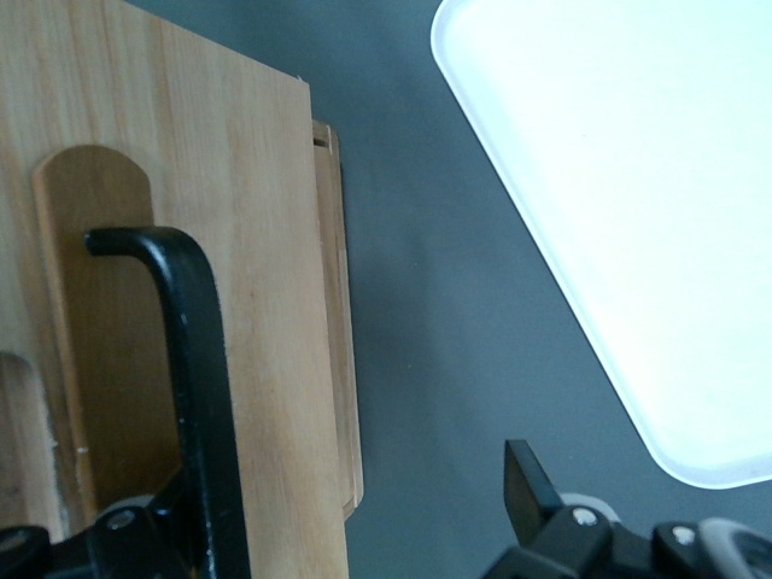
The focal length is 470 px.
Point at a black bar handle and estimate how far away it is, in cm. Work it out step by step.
Location: (175, 259)
Edges: (138, 228), (247, 544)
Span in pixels = √((247 - 138)² + (544 - 228)²) = 334 px
Physical span ≈ 8.5 cm
Depth = focal length × physical span / span in pixels = 470 × 8.5 / 334 = 12.0 cm
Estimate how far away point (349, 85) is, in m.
0.389
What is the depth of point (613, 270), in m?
0.321
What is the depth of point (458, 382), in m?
0.386
